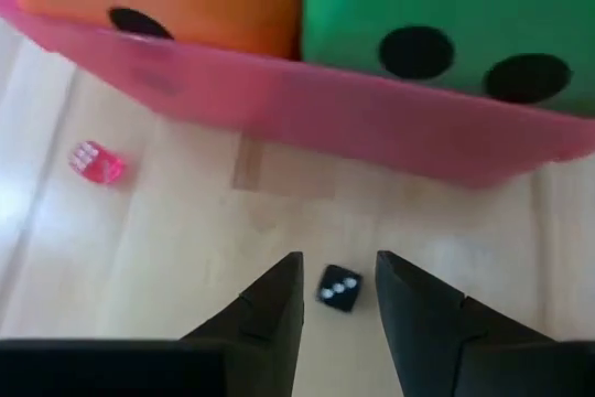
Seen from the camera, does reaching the tiny dark blue cube at 339,285 from its left put the hand between the tiny translucent pink die at 94,161 and the tiny dark blue cube at 339,285?
Answer:
Yes.
Suppose the image is rotated so its right edge becomes the top edge. Would the tiny dark blue cube at 339,285 be above or below the tiny translucent pink die at 94,161?
Answer:
Above.
